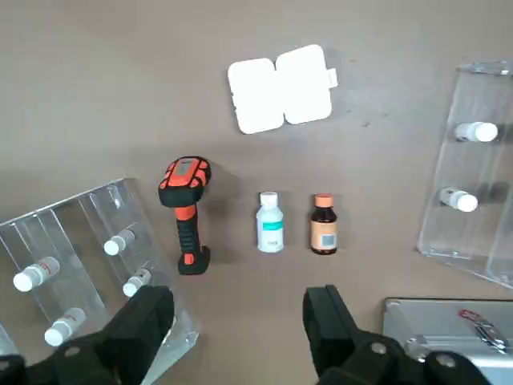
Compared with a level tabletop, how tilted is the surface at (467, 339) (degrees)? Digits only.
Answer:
89
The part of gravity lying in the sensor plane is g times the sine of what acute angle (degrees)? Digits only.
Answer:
14
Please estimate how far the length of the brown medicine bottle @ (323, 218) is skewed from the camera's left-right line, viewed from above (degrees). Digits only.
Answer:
88
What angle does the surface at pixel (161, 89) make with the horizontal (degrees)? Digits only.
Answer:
0
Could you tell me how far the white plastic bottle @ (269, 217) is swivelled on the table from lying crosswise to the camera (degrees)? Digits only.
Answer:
89
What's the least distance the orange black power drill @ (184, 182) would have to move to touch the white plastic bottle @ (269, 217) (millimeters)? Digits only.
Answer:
82
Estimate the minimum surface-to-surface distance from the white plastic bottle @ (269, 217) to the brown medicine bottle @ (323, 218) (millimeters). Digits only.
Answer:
48
